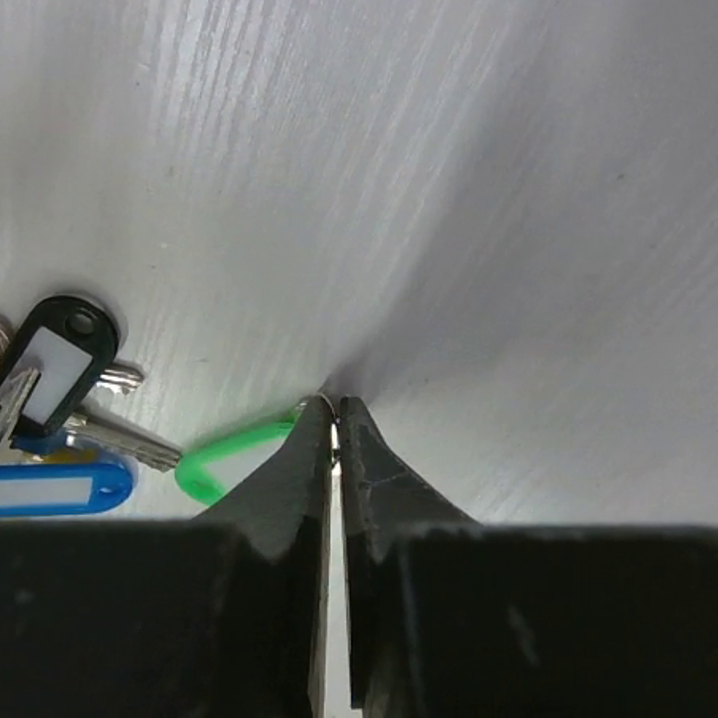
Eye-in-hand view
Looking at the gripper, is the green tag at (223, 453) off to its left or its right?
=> Left.
